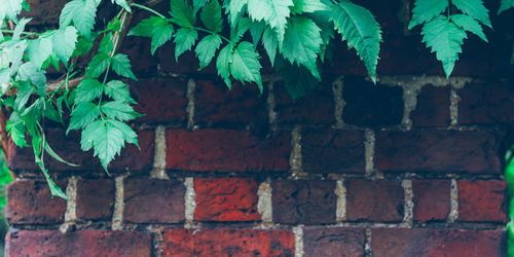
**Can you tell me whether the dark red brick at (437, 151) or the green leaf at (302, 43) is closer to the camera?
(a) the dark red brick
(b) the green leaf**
(b) the green leaf

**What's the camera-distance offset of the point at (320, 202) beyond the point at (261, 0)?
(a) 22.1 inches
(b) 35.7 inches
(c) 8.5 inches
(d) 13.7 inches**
(c) 8.5 inches

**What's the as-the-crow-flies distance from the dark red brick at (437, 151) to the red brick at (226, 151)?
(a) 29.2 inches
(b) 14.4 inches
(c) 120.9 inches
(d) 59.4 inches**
(b) 14.4 inches

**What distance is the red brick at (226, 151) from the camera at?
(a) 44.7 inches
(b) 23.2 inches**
(a) 44.7 inches

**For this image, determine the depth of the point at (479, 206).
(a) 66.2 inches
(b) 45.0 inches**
(b) 45.0 inches

